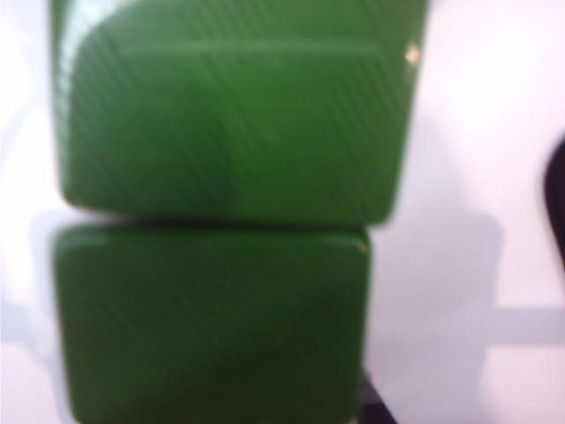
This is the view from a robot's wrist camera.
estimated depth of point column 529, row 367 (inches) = 4.2
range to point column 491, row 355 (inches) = 4.2
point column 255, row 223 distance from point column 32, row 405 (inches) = 4.0
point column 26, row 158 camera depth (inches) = 3.6
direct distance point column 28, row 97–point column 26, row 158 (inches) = 0.5
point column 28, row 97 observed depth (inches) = 3.5
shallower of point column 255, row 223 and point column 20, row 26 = point column 255, row 223
